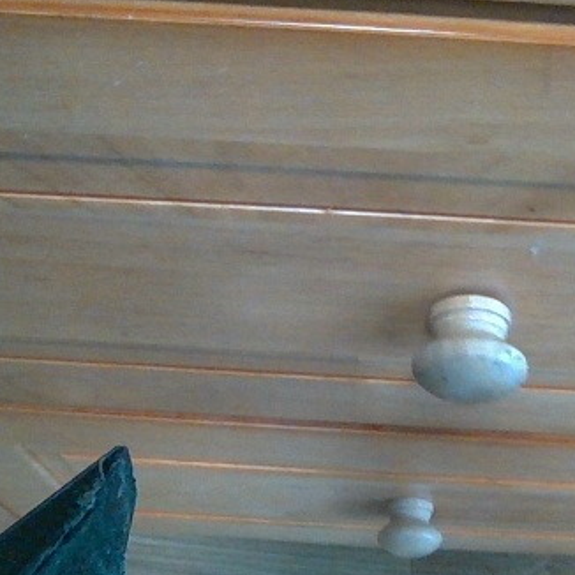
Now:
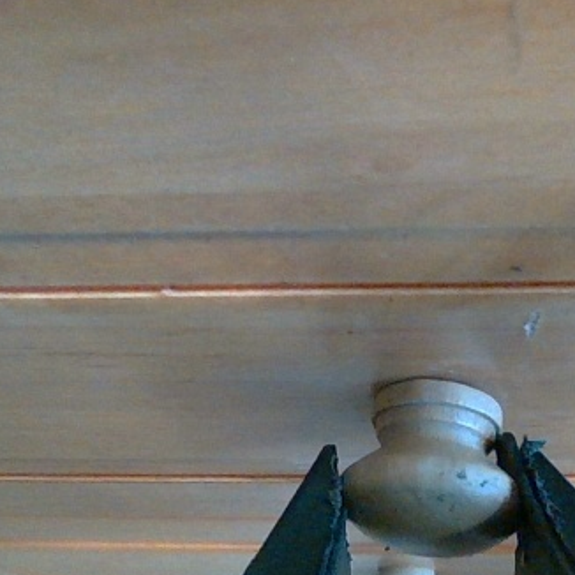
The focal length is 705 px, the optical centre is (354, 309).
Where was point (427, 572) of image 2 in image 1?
[427, 504]
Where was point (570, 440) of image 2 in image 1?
[547, 342]
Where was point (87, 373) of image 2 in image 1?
[256, 263]
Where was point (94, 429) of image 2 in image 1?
[234, 315]
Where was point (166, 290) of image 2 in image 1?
[331, 209]
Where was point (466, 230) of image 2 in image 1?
[500, 175]
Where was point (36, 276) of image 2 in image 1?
[260, 189]
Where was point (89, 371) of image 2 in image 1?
[258, 261]
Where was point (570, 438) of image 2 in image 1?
[547, 340]
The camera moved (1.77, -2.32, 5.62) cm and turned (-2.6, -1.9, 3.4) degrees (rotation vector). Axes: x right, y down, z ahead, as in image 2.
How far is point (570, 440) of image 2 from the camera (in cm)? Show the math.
In image 1: (547, 342)
Lens distortion: small
Without the rotation = (547, 342) rotated by (2.6, 1.9, -3.4) degrees = (573, 298)
Shift in y = 298 - 440 = -142 px
Pixels from centre = 298 - 309 = -11 px
Depth = (focal length * move down - pixels from centre * move ahead) / shift = (705 * (-2.32) - (-11) * 5.62) / (-142) = (-1635.6 - (-61.82)) / (-142) = -1573.78 / (-142) = 11.1 cm
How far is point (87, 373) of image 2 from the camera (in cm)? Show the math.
In image 1: (256, 263)
Lens distortion: small
Without the rotation = (256, 263) rotated by (2.6, 1.9, -3.4) degrees = (276, 236)
Shift in x = 276 - 87 = 189 px
Pixels from centre = 276 - 354 = -78 px
Depth = (focal length * move right - pixels from centre * move ahead) / shift = (705 * 1.77 - (-78) * 5.62) / 189 = (1247.85 - (-438.36)) / 189 = 1686.21 / 189 = 8.9 cm
